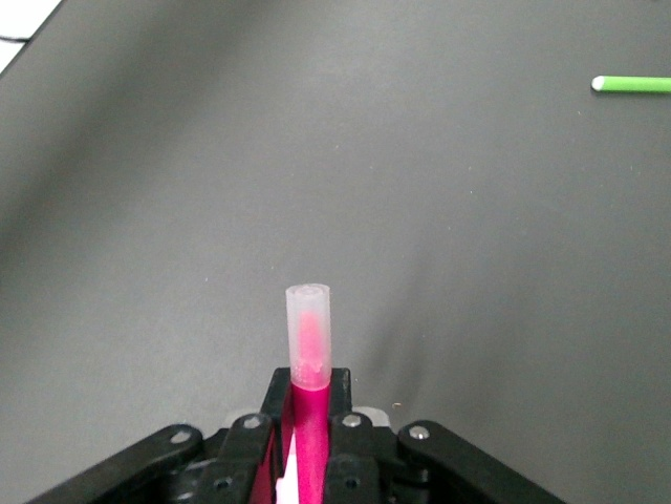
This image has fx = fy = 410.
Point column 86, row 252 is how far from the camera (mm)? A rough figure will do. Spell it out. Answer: Four hundred four millimetres.
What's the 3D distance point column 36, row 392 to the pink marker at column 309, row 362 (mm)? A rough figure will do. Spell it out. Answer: Three hundred sixty-six millimetres.
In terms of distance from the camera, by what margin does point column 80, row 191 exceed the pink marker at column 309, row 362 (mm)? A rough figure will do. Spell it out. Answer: Two hundred seventy-nine millimetres.
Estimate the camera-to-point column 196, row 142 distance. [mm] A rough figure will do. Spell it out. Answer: Four hundred forty millimetres.
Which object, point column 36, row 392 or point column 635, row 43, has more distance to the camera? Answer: Point column 635, row 43.
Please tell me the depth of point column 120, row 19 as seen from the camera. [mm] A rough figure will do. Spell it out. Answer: Four hundred seventy millimetres.
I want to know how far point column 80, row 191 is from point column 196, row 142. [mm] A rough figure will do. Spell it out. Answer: One hundred twenty-nine millimetres.
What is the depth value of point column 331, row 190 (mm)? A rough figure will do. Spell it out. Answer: Four hundred thirty-seven millimetres.
